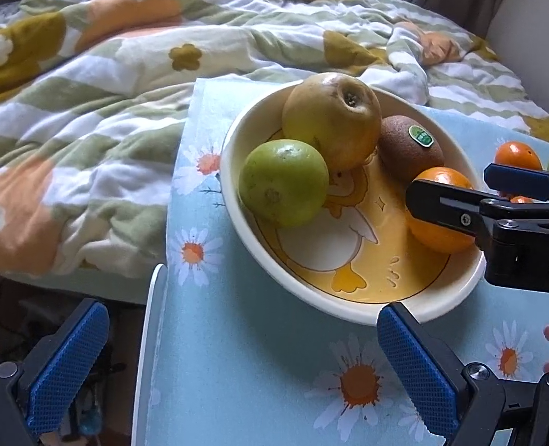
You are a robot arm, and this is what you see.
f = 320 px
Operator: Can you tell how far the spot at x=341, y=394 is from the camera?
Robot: 6 inches
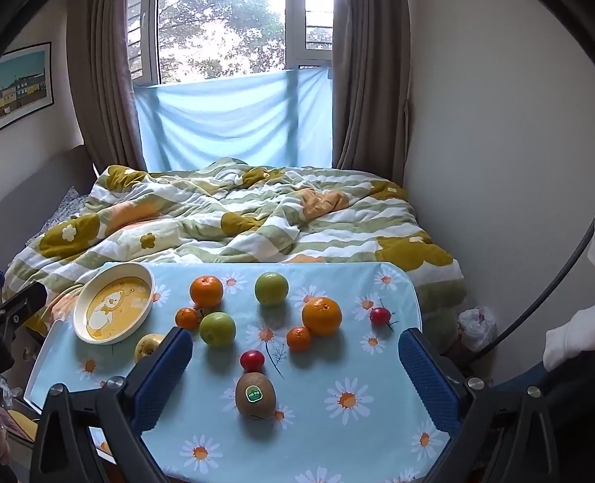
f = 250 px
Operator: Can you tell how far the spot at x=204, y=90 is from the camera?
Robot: 50 inches
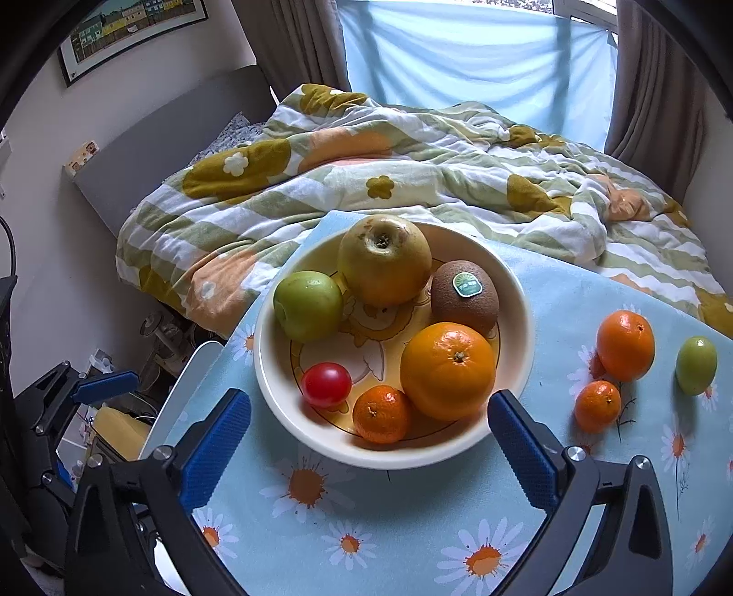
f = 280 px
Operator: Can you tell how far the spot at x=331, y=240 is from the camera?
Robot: 9 inches
